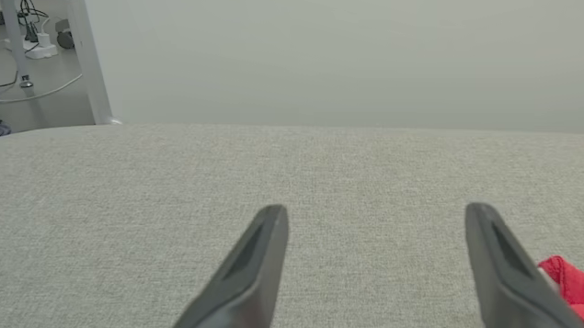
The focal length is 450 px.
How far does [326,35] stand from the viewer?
0.65 metres

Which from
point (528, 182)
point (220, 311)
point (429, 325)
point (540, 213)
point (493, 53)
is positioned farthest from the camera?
point (493, 53)

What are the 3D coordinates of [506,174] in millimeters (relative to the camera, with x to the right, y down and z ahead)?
(179, 8, 356)

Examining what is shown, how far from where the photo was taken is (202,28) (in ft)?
2.17

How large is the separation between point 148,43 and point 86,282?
19.02 inches

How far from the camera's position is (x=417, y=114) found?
694 millimetres

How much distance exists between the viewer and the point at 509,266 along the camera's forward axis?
0.265ft

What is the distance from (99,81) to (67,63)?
118.7 cm

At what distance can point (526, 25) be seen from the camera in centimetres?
60.4

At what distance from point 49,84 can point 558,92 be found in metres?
1.53

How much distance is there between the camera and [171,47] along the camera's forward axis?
0.68 m

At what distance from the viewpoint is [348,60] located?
26.05 inches

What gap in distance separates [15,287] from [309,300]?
170 mm

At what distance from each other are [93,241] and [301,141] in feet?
0.65

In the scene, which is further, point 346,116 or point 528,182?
point 346,116

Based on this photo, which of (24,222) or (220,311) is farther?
(24,222)

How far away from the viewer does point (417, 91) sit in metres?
0.67

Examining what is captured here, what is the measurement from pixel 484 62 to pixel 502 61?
0.03 m

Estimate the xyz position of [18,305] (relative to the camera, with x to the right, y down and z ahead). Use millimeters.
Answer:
(-149, 78, 262)

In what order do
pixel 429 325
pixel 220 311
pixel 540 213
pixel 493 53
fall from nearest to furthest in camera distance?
1. pixel 220 311
2. pixel 429 325
3. pixel 540 213
4. pixel 493 53

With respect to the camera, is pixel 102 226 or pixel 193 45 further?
pixel 193 45

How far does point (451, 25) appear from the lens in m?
0.62

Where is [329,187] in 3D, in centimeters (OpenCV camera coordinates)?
(2.9, 1.8, 34.4)
